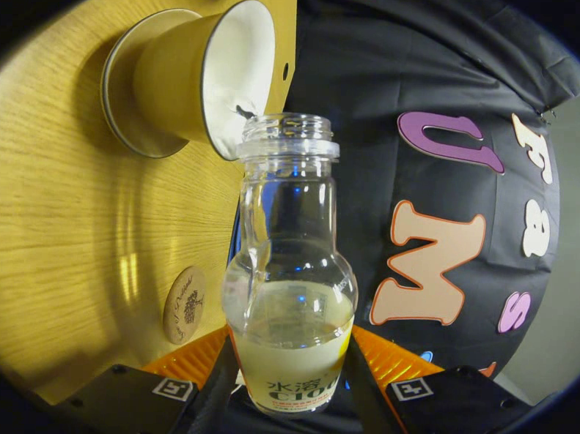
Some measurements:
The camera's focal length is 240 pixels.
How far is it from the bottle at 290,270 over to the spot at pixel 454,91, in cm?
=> I'd say 92.8cm.
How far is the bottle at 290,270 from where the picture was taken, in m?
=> Roughly 0.088m from the viewpoint.
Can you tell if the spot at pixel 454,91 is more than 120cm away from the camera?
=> No
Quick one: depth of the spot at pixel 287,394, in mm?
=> About 90mm.
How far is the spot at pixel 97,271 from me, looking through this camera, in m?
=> Roughly 0.098m from the viewpoint.
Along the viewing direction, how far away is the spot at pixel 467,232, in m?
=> That's 0.535m.
